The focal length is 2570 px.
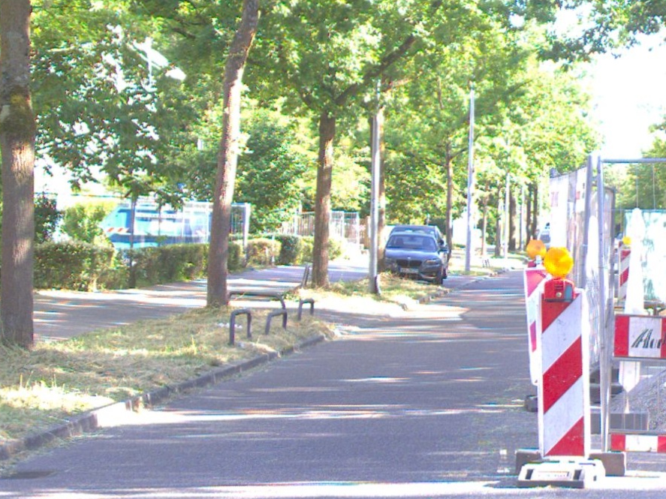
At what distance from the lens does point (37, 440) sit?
18694 millimetres

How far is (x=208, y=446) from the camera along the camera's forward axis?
1915 centimetres

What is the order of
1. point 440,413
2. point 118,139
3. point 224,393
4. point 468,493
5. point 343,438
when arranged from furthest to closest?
point 118,139 > point 224,393 > point 440,413 > point 343,438 > point 468,493

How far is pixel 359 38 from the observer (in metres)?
47.4

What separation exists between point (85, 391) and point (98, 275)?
97.2 ft

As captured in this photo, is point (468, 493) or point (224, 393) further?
point (224, 393)

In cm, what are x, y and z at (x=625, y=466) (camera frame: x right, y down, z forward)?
(183, 135, 1600)

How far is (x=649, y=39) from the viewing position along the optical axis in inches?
1995

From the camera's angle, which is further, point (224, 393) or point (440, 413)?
point (224, 393)

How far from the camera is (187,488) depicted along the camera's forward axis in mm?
16132

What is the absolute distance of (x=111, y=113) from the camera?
56.7 metres

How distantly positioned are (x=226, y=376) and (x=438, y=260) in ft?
138

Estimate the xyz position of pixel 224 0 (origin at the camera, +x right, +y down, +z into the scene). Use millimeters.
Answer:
(-2079, -4767, 49769)

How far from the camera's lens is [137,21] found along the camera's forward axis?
4414 centimetres

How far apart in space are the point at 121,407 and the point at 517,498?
737 centimetres

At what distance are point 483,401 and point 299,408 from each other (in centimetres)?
179

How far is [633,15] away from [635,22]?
5.38 meters

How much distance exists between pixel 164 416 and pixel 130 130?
34.8m

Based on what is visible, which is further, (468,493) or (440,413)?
(440,413)

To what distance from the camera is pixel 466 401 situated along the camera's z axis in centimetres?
2378

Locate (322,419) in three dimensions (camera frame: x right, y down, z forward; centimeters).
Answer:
(-9, 141, 2142)

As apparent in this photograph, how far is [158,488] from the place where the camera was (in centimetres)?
1612

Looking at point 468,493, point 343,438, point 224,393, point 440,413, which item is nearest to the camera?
point 468,493
